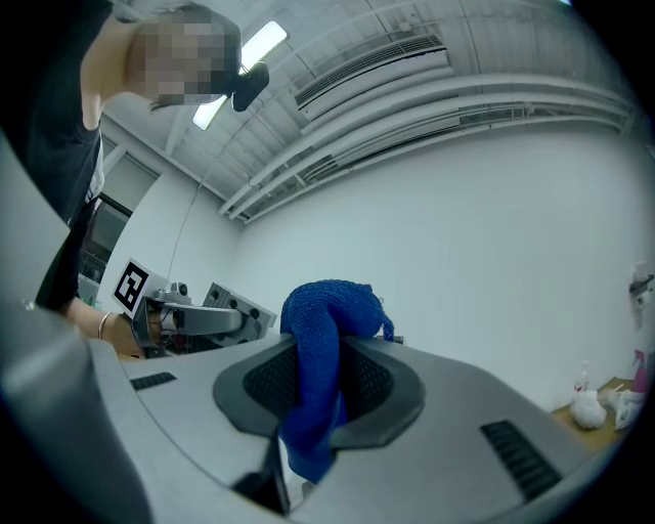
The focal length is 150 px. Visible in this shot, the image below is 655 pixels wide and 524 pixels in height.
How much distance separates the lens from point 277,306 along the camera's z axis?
4.076ft

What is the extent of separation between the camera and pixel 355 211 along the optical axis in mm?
1216

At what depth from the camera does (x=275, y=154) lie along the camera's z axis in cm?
164.3

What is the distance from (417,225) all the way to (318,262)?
745 millimetres

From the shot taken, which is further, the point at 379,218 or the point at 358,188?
the point at 358,188

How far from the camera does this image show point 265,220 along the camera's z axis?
6.928 ft

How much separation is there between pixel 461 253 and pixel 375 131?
1.118m

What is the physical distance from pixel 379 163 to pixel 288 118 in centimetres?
105.3

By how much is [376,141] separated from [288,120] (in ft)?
3.075

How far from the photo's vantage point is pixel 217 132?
1.305 meters

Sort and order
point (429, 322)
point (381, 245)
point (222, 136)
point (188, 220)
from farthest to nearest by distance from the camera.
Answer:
point (188, 220), point (222, 136), point (381, 245), point (429, 322)

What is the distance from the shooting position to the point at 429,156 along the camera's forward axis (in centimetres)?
101.8

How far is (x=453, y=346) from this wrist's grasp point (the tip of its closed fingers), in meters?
0.799

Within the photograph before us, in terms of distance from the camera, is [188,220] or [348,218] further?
[188,220]

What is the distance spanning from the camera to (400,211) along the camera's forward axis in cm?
98.1

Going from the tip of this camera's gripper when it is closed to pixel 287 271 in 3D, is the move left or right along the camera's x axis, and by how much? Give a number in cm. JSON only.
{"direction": "left", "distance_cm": 33.8}

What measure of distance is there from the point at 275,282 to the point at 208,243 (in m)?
1.434

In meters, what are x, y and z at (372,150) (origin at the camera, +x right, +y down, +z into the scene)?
(0.450, -1.043, 1.281)

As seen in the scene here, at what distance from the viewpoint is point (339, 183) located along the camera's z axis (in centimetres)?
150.6

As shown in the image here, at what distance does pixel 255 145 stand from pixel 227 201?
0.870 m

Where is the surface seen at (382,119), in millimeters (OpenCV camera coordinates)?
(451, -1109, 935)

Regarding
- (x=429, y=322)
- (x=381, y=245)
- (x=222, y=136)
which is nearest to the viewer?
(x=429, y=322)

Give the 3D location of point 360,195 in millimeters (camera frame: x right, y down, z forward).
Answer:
(305, -543, 1260)

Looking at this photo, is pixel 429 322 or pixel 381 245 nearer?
pixel 429 322

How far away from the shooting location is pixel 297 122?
50.75 inches

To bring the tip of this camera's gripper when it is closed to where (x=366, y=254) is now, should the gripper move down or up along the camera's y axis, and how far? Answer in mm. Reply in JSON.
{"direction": "up", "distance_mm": 83}

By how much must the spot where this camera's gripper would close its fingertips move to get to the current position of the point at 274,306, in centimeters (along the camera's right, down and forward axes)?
(-42.8, 35.7, 115.6)
